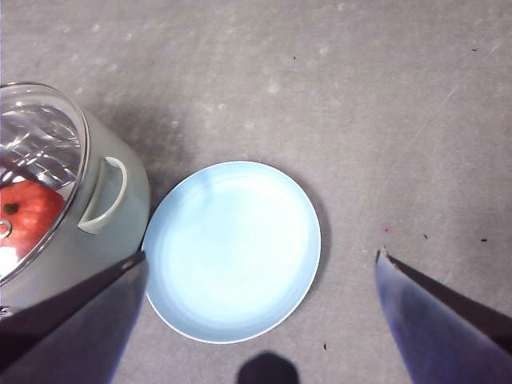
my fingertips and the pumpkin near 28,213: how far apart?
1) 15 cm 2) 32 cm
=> 2
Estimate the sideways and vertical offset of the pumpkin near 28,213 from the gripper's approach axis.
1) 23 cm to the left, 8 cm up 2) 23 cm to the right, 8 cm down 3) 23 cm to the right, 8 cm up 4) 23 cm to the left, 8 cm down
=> 4
